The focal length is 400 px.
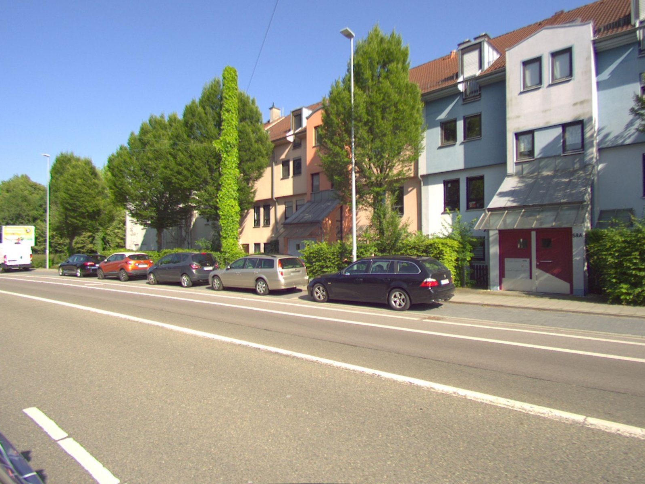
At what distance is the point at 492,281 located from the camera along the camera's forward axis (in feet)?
57.5

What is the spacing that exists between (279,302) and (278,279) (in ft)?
2.90

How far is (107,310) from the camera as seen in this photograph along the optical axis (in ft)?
34.2

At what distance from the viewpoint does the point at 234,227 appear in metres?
22.5

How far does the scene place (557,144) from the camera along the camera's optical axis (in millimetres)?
15193

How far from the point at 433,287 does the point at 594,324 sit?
11.8 feet

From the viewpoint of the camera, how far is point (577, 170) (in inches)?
579

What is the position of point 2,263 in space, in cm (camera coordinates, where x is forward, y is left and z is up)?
(3275, 2649, -176)

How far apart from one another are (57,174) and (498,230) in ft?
124

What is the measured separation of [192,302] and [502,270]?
10886 mm

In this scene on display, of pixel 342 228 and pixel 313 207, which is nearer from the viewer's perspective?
pixel 313 207

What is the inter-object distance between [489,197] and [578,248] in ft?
17.4

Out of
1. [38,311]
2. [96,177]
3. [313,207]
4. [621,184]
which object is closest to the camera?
[38,311]

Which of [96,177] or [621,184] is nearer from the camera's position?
[621,184]

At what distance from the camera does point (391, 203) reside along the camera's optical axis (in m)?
17.4

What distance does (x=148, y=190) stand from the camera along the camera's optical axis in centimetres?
2655

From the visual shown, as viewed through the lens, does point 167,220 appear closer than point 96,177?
Yes

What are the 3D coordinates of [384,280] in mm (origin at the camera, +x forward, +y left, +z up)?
(11471, -1751, -1049)

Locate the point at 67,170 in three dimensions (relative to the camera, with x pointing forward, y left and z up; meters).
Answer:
(36.68, 23.62, 6.48)

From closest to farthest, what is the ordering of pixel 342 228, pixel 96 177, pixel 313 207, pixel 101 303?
1. pixel 101 303
2. pixel 313 207
3. pixel 342 228
4. pixel 96 177

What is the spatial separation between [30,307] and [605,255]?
15.9 m

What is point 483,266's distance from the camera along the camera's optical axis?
58.9 ft

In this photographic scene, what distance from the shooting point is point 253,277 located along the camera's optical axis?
1528cm
